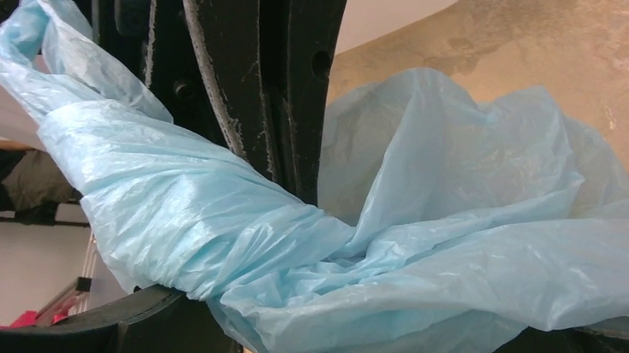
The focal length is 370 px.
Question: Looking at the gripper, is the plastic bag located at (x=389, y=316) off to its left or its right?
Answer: right

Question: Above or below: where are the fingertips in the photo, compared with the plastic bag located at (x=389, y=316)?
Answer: above

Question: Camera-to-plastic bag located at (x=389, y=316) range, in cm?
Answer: 8.1

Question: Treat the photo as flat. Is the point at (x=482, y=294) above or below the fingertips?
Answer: below

